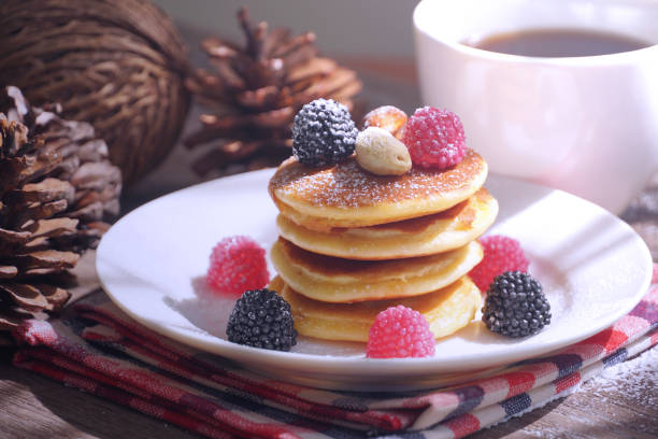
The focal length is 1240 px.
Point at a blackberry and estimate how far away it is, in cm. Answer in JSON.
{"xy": [515, 306], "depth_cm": 38.6}
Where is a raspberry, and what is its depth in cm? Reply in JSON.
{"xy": [400, 335], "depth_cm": 36.6}
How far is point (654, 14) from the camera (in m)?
0.484
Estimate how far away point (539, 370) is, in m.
0.369
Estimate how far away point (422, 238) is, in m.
0.389
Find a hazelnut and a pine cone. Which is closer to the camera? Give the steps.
Hazelnut: at (382, 153), depth ≈ 39.0 cm
Pine cone: at (260, 94), depth ≈ 51.7 cm
Compare the depths: 39.0 < 51.7
Answer: hazelnut
